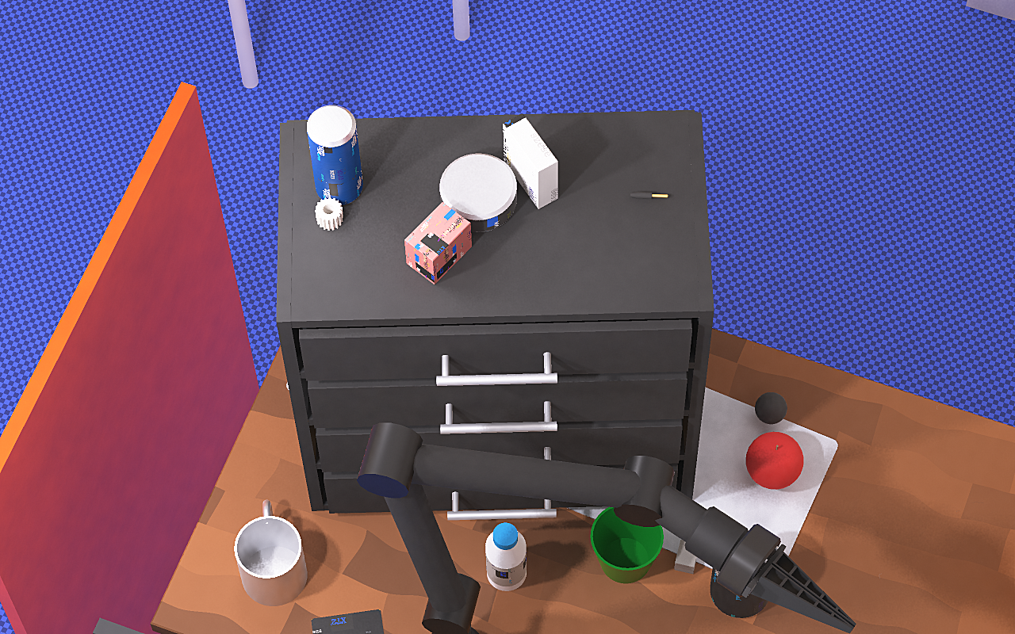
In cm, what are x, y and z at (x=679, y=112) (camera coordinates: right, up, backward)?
(19.5, 23.0, -313.2)

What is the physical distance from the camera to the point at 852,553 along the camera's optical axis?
11.279ft

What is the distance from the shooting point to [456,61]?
4852 mm

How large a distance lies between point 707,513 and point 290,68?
6.688ft

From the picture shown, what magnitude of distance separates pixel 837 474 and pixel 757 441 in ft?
0.395

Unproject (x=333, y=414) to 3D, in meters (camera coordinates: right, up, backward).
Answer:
(-0.200, -0.112, -3.197)

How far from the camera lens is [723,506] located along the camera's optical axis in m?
3.466

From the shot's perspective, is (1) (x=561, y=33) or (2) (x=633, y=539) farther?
(1) (x=561, y=33)

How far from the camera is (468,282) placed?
3.035 m

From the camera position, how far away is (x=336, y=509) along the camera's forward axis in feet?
11.281

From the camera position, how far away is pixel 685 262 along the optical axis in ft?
9.984

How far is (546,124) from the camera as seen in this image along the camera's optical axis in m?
3.128

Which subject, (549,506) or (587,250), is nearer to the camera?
(587,250)

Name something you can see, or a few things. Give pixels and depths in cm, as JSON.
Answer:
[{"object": "block", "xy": [684, 559], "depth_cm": 341.0}, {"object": "can", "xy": [335, 154], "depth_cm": 297.9}]

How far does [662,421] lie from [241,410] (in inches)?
46.81

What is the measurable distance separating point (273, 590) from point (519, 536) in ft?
1.006

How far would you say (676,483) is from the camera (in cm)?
339.1

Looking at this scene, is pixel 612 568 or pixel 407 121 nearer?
pixel 407 121
